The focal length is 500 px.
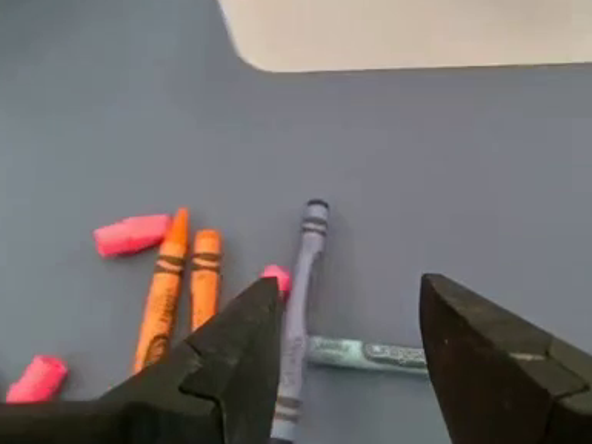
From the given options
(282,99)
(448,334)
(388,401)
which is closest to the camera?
(448,334)

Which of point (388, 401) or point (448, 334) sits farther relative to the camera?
point (388, 401)

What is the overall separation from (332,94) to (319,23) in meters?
0.033

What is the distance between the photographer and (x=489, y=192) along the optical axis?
7.37 inches

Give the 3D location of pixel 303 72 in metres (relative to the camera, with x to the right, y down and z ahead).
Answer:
(0.003, -0.061, 0.206)

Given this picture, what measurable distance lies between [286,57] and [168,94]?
50 millimetres

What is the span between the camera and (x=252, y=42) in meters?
0.189

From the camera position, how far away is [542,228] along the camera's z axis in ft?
0.598

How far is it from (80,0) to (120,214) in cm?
10.7

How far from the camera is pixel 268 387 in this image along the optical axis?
3.59 inches

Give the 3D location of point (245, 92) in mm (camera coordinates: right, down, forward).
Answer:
(-20, -52, 202)

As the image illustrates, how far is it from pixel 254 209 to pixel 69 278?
68mm

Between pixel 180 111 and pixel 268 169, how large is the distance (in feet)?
0.143

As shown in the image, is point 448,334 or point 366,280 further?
point 366,280

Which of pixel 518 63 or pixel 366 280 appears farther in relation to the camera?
pixel 518 63

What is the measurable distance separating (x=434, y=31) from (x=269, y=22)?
0.062 metres

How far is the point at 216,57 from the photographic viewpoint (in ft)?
0.684

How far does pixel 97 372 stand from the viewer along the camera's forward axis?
16.0cm

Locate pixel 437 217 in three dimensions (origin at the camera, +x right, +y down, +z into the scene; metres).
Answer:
(0.052, -0.002, 0.183)

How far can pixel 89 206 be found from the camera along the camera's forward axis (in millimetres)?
182

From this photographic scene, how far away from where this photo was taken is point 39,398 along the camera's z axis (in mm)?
150

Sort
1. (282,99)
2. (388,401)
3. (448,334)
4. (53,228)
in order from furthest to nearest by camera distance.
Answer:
(282,99)
(53,228)
(388,401)
(448,334)

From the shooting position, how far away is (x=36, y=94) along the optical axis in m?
0.200
